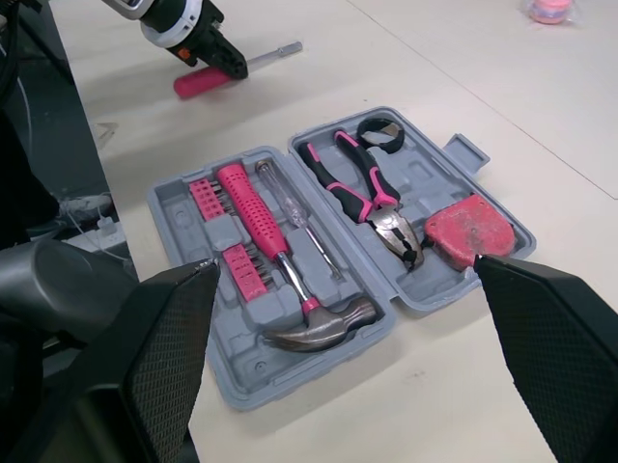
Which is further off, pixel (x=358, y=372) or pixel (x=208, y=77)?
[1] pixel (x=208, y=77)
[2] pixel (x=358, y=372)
[1] pixel (x=208, y=77)
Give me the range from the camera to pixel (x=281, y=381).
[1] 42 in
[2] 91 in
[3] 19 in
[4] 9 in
[4] 9 in
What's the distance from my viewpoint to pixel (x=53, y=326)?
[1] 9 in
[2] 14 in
[2] 14 in
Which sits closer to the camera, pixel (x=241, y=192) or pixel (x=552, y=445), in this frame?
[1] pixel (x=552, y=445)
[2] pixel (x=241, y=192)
[1] pixel (x=552, y=445)
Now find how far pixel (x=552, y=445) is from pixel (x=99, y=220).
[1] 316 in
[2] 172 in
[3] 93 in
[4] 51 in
[4] 51 in
